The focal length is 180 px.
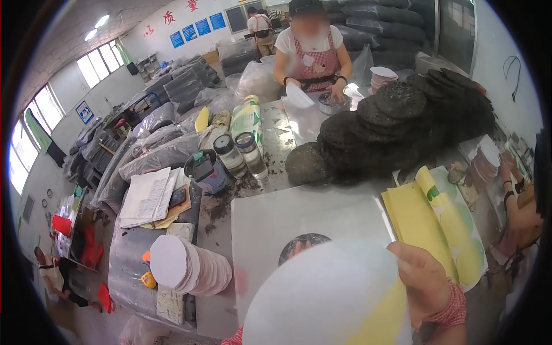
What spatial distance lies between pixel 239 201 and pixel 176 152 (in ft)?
1.602

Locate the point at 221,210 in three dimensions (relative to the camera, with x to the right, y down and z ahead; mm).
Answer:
(-217, 140, 640)

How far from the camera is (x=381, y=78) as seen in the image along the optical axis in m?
0.678

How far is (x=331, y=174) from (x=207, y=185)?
46.1cm

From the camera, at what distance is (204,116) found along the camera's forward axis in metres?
0.869

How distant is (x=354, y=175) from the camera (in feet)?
1.805

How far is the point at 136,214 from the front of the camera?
67.6 cm

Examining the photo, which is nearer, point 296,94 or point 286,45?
point 296,94

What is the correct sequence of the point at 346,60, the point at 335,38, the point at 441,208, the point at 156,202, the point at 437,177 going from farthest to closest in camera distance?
the point at 346,60 → the point at 335,38 → the point at 156,202 → the point at 437,177 → the point at 441,208

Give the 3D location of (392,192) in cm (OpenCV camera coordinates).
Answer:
(38.1, 6.1, 49.8)

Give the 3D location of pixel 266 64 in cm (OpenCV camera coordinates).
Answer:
(-12.8, -119.7, 165.3)

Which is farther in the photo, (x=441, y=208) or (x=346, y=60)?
(x=346, y=60)

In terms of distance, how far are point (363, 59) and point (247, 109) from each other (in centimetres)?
140.8

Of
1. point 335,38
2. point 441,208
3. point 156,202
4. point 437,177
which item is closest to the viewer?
point 441,208

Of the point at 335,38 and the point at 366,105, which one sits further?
the point at 335,38

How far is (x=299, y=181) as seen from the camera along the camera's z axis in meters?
0.609

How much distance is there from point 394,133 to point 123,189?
149.6cm

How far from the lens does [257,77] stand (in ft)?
5.414

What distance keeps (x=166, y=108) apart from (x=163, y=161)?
1.600m

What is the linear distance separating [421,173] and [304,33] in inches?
35.54

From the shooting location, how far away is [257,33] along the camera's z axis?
241.8 centimetres

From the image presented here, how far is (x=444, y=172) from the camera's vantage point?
0.465 metres

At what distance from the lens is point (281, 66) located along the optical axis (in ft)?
2.995
